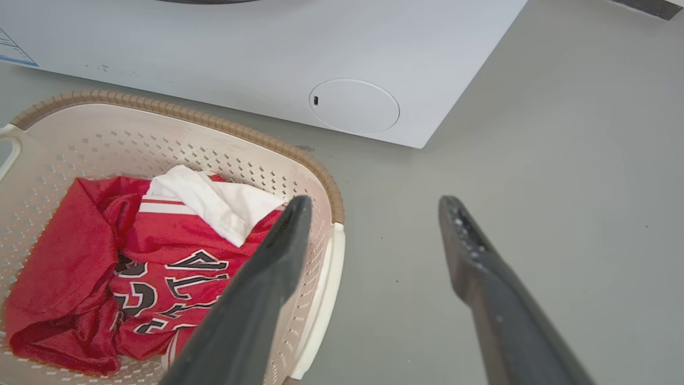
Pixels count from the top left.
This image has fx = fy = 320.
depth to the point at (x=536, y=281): 40.9 cm
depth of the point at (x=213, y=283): 32.3 cm
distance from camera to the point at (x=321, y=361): 35.5 cm
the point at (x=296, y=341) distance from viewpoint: 25.9 cm
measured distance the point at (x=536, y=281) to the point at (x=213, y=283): 39.1 cm
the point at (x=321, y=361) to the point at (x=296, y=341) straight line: 11.7 cm
